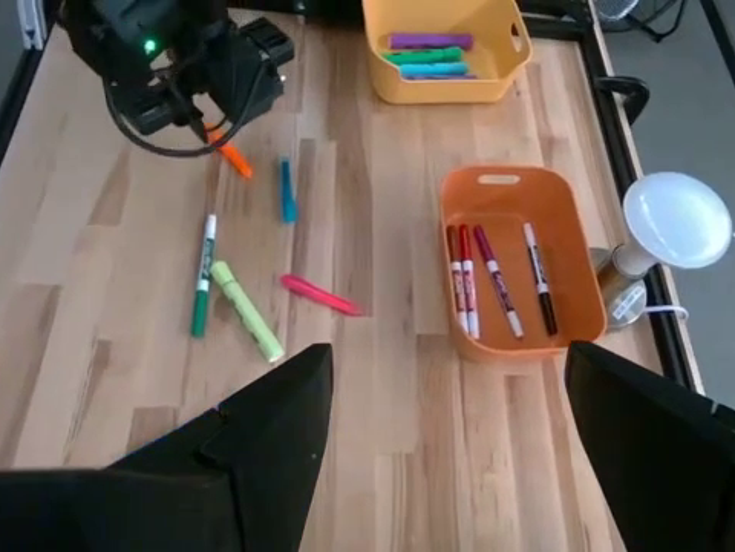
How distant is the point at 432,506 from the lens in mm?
452

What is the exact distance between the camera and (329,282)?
54.1 centimetres

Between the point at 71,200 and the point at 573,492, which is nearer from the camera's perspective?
the point at 573,492

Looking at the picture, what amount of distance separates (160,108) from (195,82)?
0.040 metres

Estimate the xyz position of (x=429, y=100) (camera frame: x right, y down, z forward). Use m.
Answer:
(0.083, -0.230, 0.648)

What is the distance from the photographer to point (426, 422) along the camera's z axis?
1.587ft

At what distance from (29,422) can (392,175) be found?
0.439 meters

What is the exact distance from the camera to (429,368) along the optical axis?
0.507 m

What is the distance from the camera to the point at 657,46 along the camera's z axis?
2.011 m

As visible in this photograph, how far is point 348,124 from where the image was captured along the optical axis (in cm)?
63.6

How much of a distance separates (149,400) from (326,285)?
0.658ft

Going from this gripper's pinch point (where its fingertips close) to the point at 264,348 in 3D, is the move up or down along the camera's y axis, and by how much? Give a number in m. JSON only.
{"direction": "down", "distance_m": 0.052}

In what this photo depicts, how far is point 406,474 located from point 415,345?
126 millimetres

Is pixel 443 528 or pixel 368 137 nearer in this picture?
pixel 443 528

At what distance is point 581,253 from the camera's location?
493 mm

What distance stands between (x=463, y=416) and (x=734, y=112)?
2130mm

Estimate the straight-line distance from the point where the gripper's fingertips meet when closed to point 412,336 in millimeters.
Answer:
416

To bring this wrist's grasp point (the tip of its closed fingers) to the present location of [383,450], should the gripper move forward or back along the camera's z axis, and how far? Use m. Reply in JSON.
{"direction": "forward", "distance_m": 0.363}

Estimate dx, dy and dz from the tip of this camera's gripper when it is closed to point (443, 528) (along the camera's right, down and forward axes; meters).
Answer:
(0.050, 0.210, 0.337)

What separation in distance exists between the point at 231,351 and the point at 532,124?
480 mm

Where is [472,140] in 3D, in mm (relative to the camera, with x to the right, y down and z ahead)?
(138, -177, 639)

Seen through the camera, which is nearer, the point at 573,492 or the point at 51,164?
the point at 573,492

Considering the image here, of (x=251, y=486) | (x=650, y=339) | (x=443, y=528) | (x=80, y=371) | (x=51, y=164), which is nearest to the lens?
(x=251, y=486)

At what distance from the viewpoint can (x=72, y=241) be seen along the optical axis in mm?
541

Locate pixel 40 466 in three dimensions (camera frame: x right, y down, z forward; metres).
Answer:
(-0.280, 0.164, 0.449)

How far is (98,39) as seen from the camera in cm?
37.0

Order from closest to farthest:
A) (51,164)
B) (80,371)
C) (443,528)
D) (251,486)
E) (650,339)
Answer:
(251,486)
(443,528)
(80,371)
(650,339)
(51,164)
